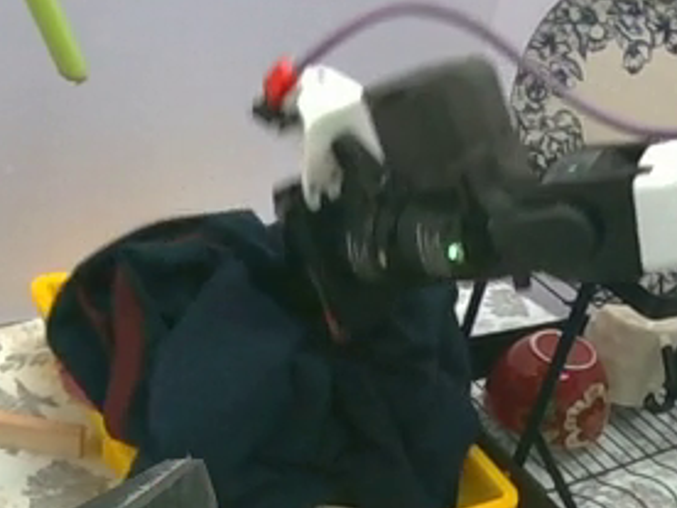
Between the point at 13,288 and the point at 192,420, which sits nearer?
the point at 192,420

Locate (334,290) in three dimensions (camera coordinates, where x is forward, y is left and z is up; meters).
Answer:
(0.600, 0.001, -0.023)

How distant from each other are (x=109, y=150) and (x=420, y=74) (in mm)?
447

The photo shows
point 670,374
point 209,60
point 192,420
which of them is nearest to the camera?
point 192,420

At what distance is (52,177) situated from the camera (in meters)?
0.87

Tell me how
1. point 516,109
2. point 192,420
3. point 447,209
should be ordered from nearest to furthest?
point 447,209
point 192,420
point 516,109

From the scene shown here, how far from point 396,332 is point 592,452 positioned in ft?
0.95

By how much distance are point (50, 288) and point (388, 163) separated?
1.314 feet

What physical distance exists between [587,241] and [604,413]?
0.39m

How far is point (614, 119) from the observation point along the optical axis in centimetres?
64.1

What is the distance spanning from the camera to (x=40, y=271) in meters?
0.91

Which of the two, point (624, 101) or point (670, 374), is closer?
point (624, 101)

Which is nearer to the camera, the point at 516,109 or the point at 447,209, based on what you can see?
the point at 447,209

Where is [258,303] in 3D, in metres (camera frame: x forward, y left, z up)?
(0.625, 0.049, -0.032)

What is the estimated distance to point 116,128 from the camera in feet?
2.92

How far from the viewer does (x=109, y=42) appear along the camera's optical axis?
851 millimetres

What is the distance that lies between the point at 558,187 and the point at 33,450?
454 millimetres

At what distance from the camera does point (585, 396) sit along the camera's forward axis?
0.79 metres

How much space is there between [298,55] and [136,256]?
0.40 meters

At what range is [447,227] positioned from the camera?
53.0 centimetres

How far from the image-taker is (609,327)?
0.84 meters

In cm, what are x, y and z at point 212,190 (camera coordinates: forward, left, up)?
(98.4, 11.9, 6.0)

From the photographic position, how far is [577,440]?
2.626 ft
